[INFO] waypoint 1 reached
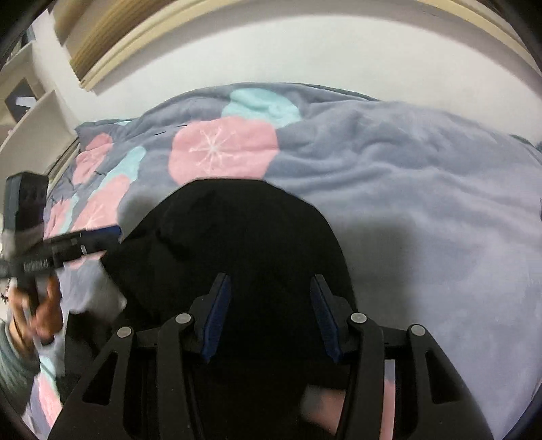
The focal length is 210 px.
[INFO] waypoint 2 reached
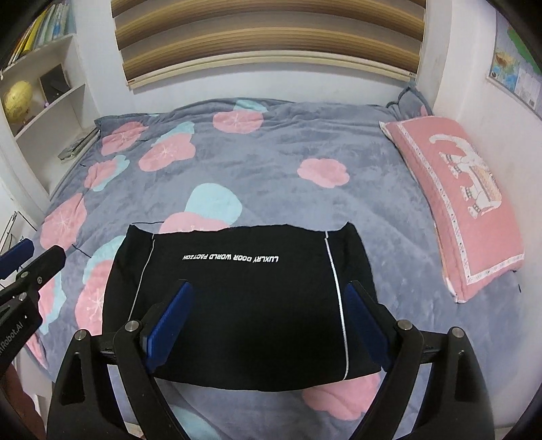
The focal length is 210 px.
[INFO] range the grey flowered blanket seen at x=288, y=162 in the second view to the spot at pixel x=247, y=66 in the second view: 51.5 centimetres
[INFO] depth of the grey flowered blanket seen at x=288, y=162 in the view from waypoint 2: 63.1 centimetres
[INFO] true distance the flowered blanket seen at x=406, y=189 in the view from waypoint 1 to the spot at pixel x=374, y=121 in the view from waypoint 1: 12.2 centimetres
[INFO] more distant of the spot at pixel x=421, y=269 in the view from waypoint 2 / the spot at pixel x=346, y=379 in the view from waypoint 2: The spot at pixel x=421, y=269 in the view from waypoint 2
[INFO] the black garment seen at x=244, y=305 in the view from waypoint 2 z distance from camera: 32.1 centimetres
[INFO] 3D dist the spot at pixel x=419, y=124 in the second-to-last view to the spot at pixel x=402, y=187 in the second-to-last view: 13.0 centimetres
